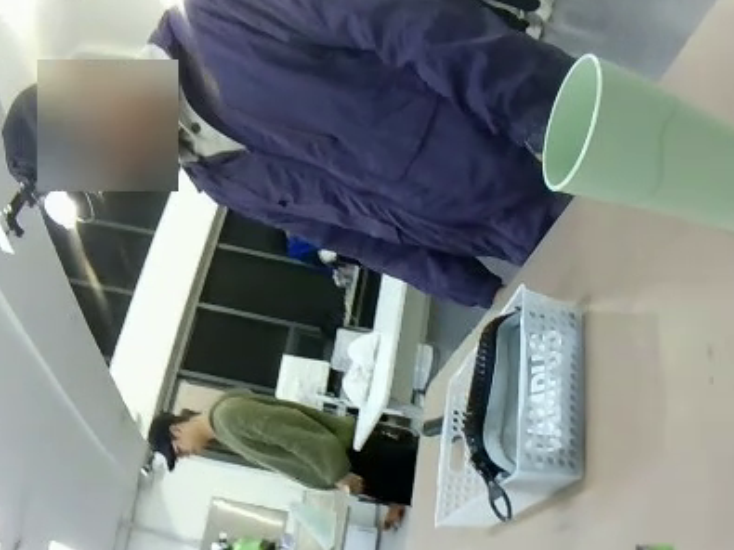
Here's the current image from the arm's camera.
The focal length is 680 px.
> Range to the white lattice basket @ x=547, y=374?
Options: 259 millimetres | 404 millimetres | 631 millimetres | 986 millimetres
631 millimetres
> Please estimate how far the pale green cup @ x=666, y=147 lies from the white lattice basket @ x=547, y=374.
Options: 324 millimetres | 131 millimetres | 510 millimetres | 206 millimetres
324 millimetres
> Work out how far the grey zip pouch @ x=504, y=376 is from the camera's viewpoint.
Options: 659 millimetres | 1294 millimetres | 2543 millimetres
659 millimetres
